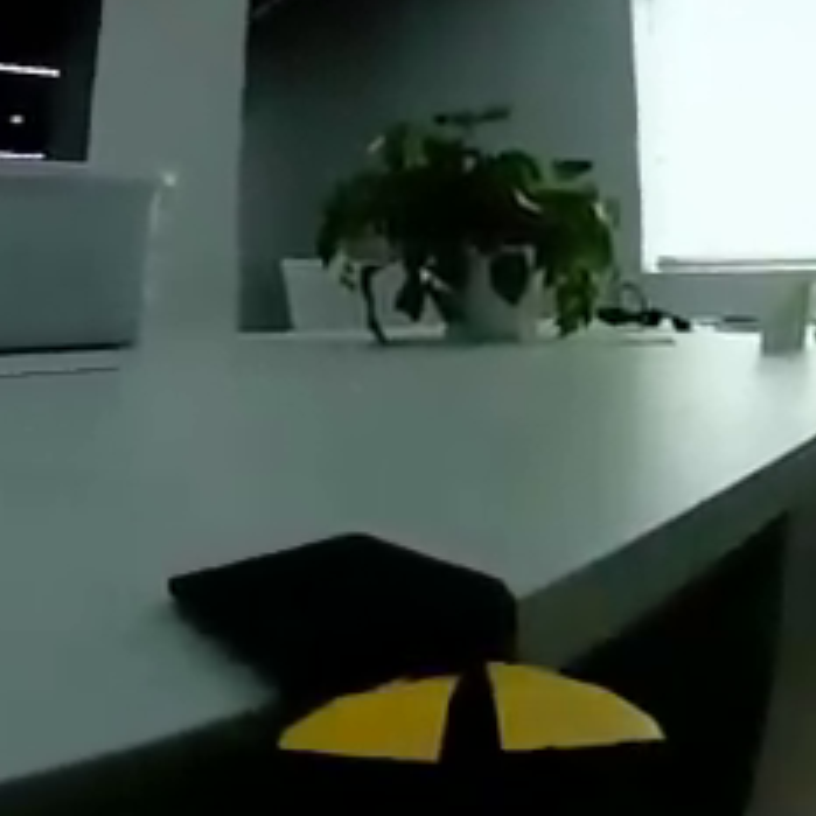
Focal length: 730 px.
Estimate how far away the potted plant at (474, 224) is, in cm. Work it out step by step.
Actual size ≈ 41.0 cm
Edges: (320, 224), (611, 224)
Apparent size = 611 − 320 = 291 px
Depth = focal length × actual size / apparent size = 730 × 41.0 / 291 = 102.9 cm
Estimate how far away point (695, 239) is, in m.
2.65
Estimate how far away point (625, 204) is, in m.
2.82
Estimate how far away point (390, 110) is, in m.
3.84
